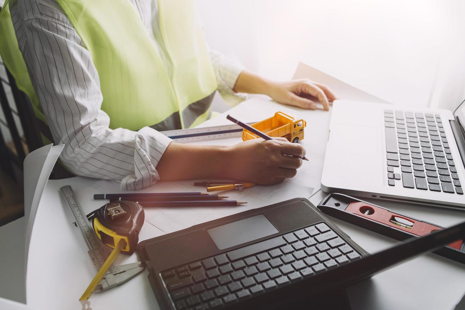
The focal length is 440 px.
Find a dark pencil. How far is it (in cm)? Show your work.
Pixel: (171, 198)
Edge pixels: (109, 199), (227, 197)
Span in pixels = sqrt((227 - 109)**2 + (199 - 197)**2) = 118 px
Actual span ~ 18.0 cm
Distance = focal length * actual span / span in pixels = 440 * 18.0 / 118 = 67.1 cm
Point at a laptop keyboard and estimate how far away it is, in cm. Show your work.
Pixel: (419, 152)
Edge pixels: (389, 109), (446, 192)
Span in pixels = sqrt((446 - 389)**2 + (192 - 109)**2) = 101 px
Actual span ~ 17.0 cm
Distance = focal length * actual span / span in pixels = 440 * 17.0 / 101 = 74.1 cm
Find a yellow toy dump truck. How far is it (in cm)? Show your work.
Pixel: (279, 127)
Edge pixels: (242, 130), (306, 125)
Span in pixels = sqrt((306 - 242)**2 + (130 - 125)**2) = 64 px
Actual span ~ 12.1 cm
Distance = focal length * actual span / span in pixels = 440 * 12.1 / 64 = 83.2 cm
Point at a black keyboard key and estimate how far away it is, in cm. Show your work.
Pixel: (256, 248)
Edge pixels: (228, 256), (284, 240)
Span in pixels = sqrt((284 - 228)**2 + (256 - 240)**2) = 58 px
Actual span ~ 7.5 cm
Distance = focal length * actual span / span in pixels = 440 * 7.5 / 58 = 56.9 cm
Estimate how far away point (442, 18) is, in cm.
100.3
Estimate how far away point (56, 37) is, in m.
0.709
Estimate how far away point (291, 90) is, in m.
1.023
